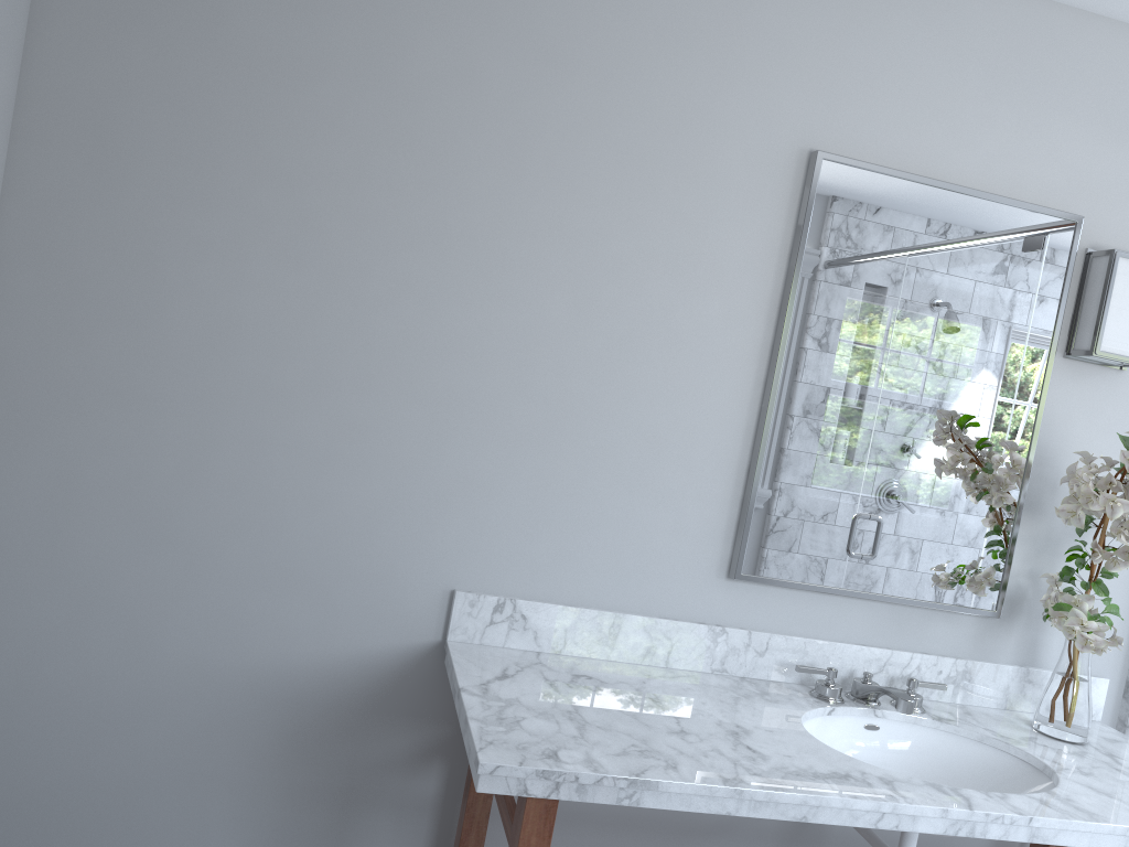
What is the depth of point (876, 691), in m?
2.192
